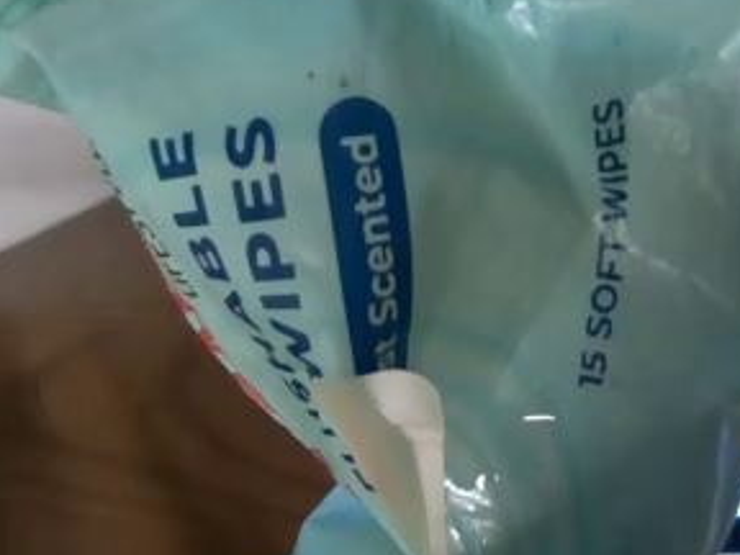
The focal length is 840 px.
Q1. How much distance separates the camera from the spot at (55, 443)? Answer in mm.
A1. 480

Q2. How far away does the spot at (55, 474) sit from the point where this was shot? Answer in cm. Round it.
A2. 48

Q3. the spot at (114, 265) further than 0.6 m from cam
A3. no

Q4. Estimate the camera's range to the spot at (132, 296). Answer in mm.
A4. 414

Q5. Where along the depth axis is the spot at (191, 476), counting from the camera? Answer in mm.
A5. 369

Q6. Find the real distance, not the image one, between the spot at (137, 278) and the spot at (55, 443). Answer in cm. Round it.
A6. 13

